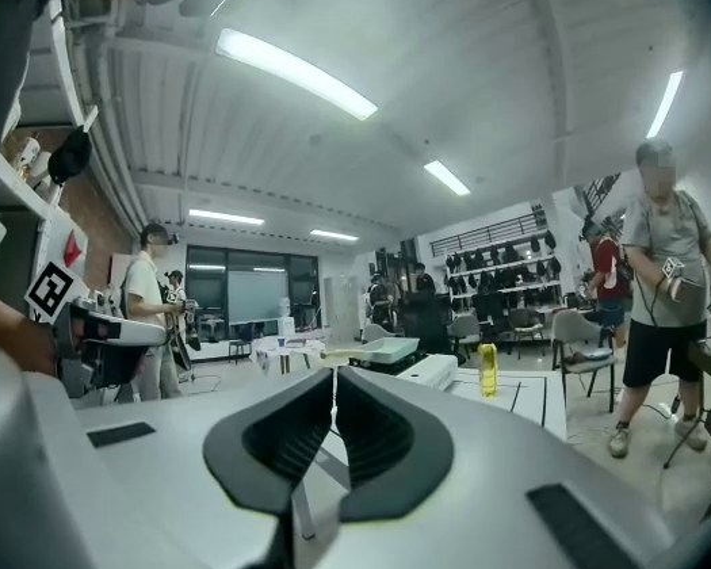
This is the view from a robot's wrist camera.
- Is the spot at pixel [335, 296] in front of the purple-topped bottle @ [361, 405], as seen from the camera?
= purple-topped bottle not found
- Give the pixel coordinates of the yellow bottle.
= [488, 369]
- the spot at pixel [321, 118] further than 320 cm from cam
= nope
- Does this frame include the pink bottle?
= nope
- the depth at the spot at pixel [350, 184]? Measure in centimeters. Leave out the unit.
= 308
